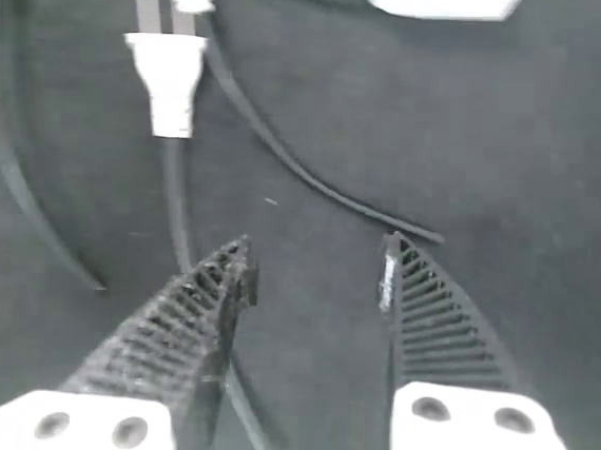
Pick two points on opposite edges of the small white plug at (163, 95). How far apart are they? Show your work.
True size ≈ 3.9 cm
Edge pixels: (161, 136), (166, 34)
Apparent size = √((166 - 161)² + (136 - 34)²) = 102 px
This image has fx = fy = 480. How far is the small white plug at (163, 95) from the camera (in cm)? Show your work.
Depth = focal length × true size / apparent size = 480 × 3.9 / 102 = 18.4 cm
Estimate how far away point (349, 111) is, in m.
0.188
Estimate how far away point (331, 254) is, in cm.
18.6
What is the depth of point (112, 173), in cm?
18.9
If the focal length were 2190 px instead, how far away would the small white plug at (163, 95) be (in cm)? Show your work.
Depth = focal length × true size / apparent size = 2190 × 3.9 / 102 = 83.7 cm
